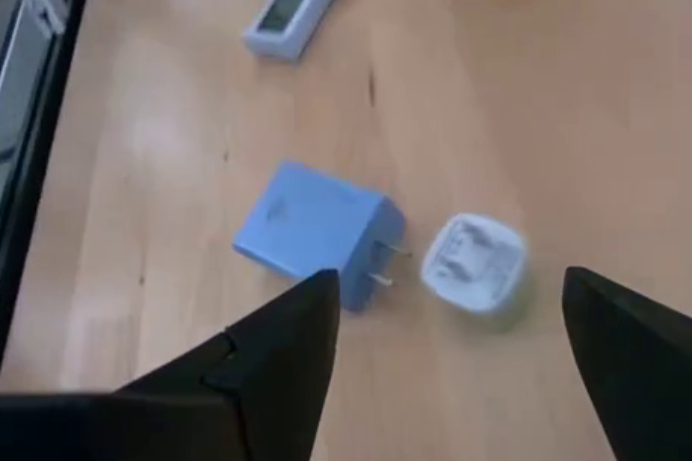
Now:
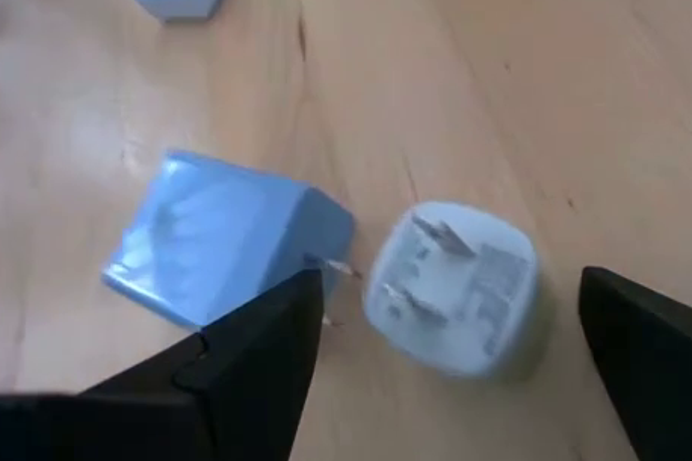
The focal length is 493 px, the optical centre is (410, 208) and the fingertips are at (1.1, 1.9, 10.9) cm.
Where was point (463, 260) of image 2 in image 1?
[485, 248]
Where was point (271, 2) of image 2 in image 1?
[347, 55]
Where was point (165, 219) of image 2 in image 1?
[277, 208]
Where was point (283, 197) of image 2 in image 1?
[366, 200]
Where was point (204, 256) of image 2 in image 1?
[307, 234]
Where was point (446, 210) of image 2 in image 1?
[477, 220]
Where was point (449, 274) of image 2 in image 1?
[475, 255]
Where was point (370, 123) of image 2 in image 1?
[421, 154]
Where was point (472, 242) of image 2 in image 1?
[493, 240]
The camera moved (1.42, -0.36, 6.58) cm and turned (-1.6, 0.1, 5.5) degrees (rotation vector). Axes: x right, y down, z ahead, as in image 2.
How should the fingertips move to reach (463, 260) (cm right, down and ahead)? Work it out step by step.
Same point in image 1: (485, 248)
Lens distortion: small
Without the rotation = (485, 248) rotated by (1.6, -0.1, -5.5) degrees = (487, 227)
Parallax in y = 227 − 260 = -33 px
Pixels from centre = 227 − 208 = 19 px
Depth = (focal length × move down − pixels from centre × move ahead) / parallax = (493 × (-0.36) − 19 × 6.58) / (-33) = (-177.48 − 125.02) / (-33) = -302.5 / (-33) = 9.2 cm
Right of the camera = (x − centre x) × depth / focal length = (463 − 410) × 9.2 / 493 = 1.0 cm
Down from the camera = (y − centre y) × depth / focal length = (260 − 208) × 9.2 / 493 = 1.0 cm
From the fingertips = (right, down, depth) − fingertips = (1.0, 1.0, 9.2) − (1.1, 1.9, 10.9) = (-0.1, -0.9, -1.7) cm
Would closing now pinch that exact spot? maybe
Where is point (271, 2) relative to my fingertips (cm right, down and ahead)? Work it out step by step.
Same point in image 1: (347, 55)
Lens distortion: small
Without the rotation = (347, 55) rotated by (1.6, -0.1, -5.5) degrees = (330, 47)
Parallax in x = 330 − 271 = 59 px
Pixels from centre = 330 − 410 = -80 px
Depth = (focal length × move right − pixels from centre × move ahead) / parallax = (493 × 1.42 − (-80) × 6.58) / 59 = (700.06 − (-526.4)) / 59 = 1226.46 / 59 = 20.8 cm
Right of the camera = (x − centre x) × depth / focal length = (271 − 410) × 20.8 / 493 = -5.9 cm
Down from the camera = (y − centre y) × depth / focal length = (2 − 208) × 20.8 / 493 = -8.7 cm
From the fingertips = (right, down, depth) − fingertips = (-5.9, -8.7, 20.8) − (1.1, 1.9, 10.9) = (-7.0, -10.6, 9.9) cm
Would closing now pinch that exact spot? no
